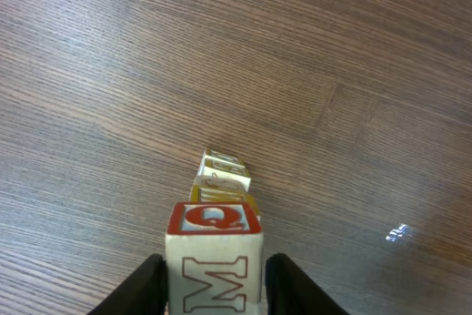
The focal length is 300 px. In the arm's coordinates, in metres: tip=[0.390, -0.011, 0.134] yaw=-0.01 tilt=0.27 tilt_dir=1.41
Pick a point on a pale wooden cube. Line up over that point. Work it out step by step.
Pale wooden cube: pixel (215, 231)
Going straight down, the gripper lands at: (217, 269)
Gap right in the picture ≈ -0.001 m
Gap up in the picture ≈ 0.014 m
Picture right, in the arm's axes = (cos(yaw), sin(yaw)) = (cos(-0.01), sin(-0.01)) = (1.000, -0.010)
Picture up, in the arm's axes = (-sin(yaw), cos(yaw)) = (0.010, 1.000)
Move = gap right * picture right + gap up * picture up = -0.001 * (1.000, -0.010) + 0.014 * (0.010, 1.000) = (-0.001, 0.014) m
Target = tip + move = (0.390, -0.011) + (-0.001, 0.014) = (0.389, 0.003) m
Distance to move = sqrt((-0.001)^2 + 0.014^2) = 0.014 m
Lined up already (within 0.02 m)? 0.014 < 0.02, so yes
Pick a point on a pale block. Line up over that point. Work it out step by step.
Pale block: pixel (216, 168)
Going straight down, the gripper lands at: (217, 269)
Gap right in the picture ≈ 0.002 m
Gap up in the picture ≈ 0.014 m
Picture right, in the arm's axes = (cos(yaw), sin(yaw)) = (cos(-0.01), sin(-0.01)) = (1.000, -0.010)
Picture up, in the arm's axes = (-sin(yaw), cos(yaw)) = (0.010, 1.000)
Move = gap right * picture right + gap up * picture up = 0.002 * (1.000, -0.010) + 0.014 * (0.010, 1.000) = (0.002, 0.014) m
Target = tip + move = (0.390, -0.011) + (0.002, 0.014) = (0.392, 0.003) m
Distance to move = sqrt(0.002^2 + 0.014^2) = 0.014 m
Lined up already (within 0.02 m)? 0.014 < 0.02, so yes
